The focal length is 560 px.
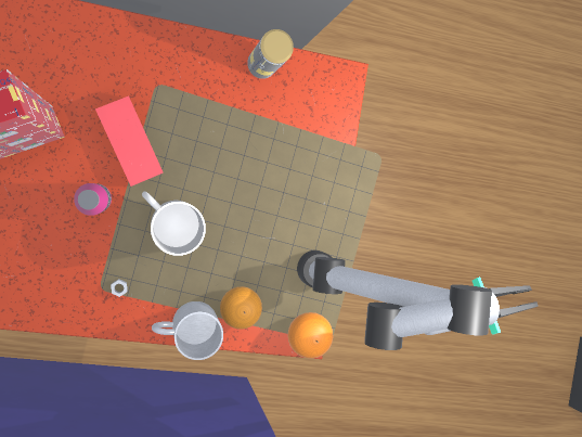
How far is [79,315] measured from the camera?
95.5cm

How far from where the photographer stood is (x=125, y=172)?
0.932m

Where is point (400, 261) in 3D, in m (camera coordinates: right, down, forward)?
(0.362, 0.144, 1.857)

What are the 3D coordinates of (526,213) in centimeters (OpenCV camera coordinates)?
(81.4, -1.8, 196.0)

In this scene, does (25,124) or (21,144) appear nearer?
(25,124)

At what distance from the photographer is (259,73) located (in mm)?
969

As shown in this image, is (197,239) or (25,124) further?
(197,239)

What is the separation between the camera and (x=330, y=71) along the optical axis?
3.412ft

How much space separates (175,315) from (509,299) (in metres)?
1.378

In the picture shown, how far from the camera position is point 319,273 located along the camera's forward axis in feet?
3.100

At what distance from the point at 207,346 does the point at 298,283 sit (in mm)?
204

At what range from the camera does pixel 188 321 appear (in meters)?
0.996

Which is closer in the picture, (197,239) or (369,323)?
(369,323)

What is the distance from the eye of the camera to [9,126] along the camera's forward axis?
68.1cm

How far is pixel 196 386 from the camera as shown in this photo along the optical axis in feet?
5.227

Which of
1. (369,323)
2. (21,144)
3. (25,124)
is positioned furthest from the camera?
(21,144)

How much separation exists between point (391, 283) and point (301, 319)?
23.0 centimetres

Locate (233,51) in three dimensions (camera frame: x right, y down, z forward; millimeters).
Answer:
(-102, -297, 996)

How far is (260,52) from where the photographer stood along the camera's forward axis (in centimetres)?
88.5

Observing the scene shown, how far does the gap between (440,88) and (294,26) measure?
0.621 m

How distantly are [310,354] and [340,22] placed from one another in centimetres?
116.4

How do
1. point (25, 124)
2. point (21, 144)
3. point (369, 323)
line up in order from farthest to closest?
1. point (21, 144)
2. point (369, 323)
3. point (25, 124)

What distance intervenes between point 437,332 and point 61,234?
2.072 ft
